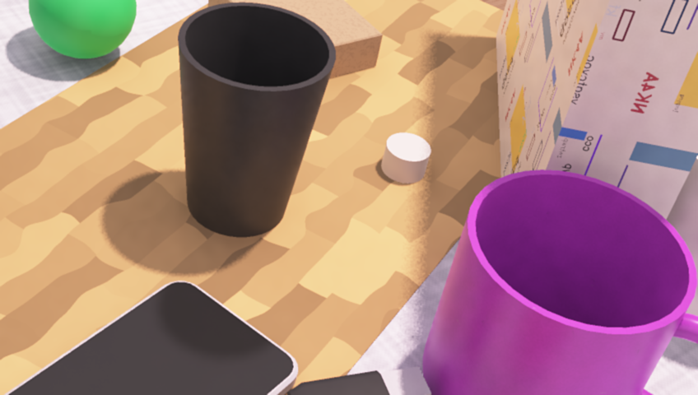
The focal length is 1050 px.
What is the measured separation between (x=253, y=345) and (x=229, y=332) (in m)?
0.012

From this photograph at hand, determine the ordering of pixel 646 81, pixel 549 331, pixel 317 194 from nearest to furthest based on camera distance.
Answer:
pixel 549 331, pixel 646 81, pixel 317 194

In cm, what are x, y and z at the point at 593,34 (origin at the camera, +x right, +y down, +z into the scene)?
(9.7, -6.5, 41.9)

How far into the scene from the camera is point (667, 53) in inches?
16.41

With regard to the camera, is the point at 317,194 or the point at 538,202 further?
the point at 317,194

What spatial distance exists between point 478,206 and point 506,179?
0.024 m

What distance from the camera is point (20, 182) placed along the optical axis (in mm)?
497

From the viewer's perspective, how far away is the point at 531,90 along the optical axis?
52.4 cm

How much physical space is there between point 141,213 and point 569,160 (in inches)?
7.80

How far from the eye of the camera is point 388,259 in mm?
499

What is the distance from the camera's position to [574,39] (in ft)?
1.480

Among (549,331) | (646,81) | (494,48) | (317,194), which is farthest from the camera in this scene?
(494,48)

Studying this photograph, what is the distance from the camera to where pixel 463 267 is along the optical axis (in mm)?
404

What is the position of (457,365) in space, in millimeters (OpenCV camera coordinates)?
(43, 67, 417)

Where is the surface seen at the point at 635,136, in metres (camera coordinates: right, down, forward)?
(0.120, -0.026, 0.443)

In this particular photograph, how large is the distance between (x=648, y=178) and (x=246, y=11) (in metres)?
0.193

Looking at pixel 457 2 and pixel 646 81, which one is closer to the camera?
pixel 646 81

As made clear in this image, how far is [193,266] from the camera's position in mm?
474

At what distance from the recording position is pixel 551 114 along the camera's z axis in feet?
1.532

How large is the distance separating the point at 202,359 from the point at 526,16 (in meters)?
0.273

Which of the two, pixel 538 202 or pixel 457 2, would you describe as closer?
pixel 538 202

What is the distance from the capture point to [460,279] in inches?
15.99

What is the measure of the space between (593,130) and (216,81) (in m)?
0.158
